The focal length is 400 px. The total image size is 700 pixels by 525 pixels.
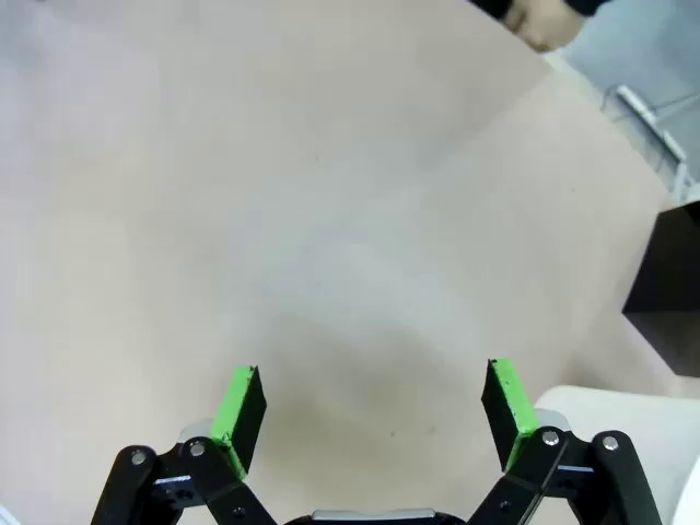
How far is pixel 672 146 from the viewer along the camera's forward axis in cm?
128.3

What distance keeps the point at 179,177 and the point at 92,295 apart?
101mm

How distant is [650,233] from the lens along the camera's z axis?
288mm

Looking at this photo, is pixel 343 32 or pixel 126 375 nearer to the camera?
pixel 126 375

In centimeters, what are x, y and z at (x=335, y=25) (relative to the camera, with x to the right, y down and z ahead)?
(-1.2, -19.1, 26.9)

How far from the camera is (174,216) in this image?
0.242 metres

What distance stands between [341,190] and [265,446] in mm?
173

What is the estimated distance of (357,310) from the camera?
0.249m

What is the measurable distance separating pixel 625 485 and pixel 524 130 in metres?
0.276

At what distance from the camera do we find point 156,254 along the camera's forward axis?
23.8cm

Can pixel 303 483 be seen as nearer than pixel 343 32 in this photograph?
Yes

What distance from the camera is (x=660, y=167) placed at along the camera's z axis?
4.212 ft

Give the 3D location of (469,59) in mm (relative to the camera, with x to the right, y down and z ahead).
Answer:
(96, -170, 280)

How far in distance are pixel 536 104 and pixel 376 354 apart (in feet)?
0.777

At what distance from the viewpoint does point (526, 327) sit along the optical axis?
0.860ft

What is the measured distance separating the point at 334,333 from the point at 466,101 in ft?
0.644

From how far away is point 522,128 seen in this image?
0.279 m

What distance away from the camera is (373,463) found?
24.1cm

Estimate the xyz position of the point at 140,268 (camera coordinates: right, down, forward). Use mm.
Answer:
(-137, -1, 236)

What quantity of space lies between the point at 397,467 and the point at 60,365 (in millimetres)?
244
